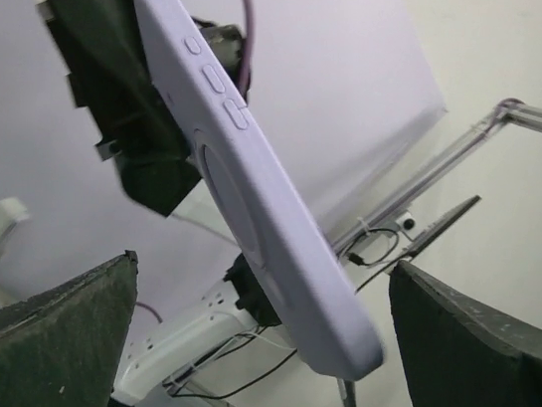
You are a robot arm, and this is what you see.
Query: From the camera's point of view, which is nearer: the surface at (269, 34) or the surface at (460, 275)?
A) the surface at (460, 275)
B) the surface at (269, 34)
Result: B
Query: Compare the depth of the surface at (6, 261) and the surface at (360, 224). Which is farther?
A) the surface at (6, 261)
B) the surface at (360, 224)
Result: B
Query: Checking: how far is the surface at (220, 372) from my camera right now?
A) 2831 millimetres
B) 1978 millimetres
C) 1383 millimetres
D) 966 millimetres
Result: D
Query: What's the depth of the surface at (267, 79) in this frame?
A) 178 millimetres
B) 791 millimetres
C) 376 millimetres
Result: B
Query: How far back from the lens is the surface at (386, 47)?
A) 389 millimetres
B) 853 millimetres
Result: B
